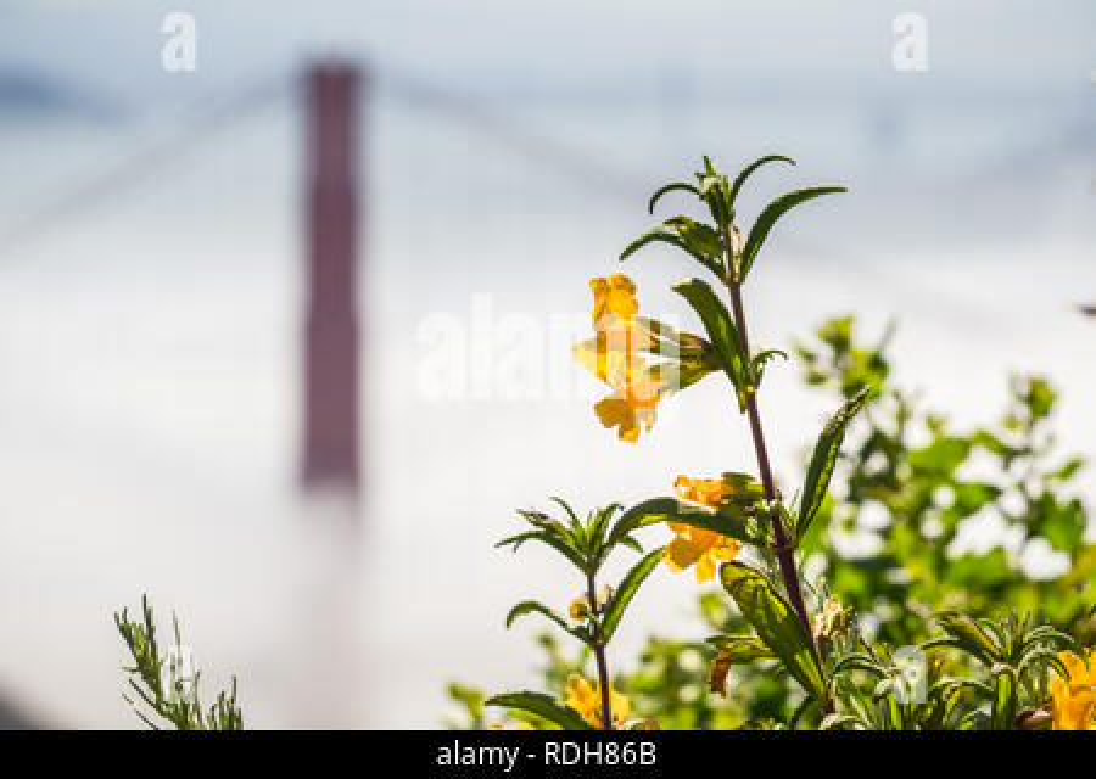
Guess how far the yellow flower at (622, 359) is from the lens. Use millimeters.
Answer:
422 mm
How far does the camera sit from the green leaf at (826, 461) (millimeters)?
Answer:
406 mm
From where this photo was taken, how far away is the green stem at (765, 471) (millimeters)?
Answer:
394 mm
Give the depth of point (734, 497) relative to the camera. Use millimeters.
Answer:
412 mm
How much distance separates the camera from point (744, 524) (millimeters)?
Answer:
401 mm
Could you tell me how far apart the yellow flower at (622, 359) and the green leaf at (826, 461) really are (millimeters)?
Answer:
56 mm
Along the viewing direction, how far away is point (729, 266) (millimeters)?
Answer:
396 mm
Range to point (666, 373) (millimeters)?
Answer:
421 mm
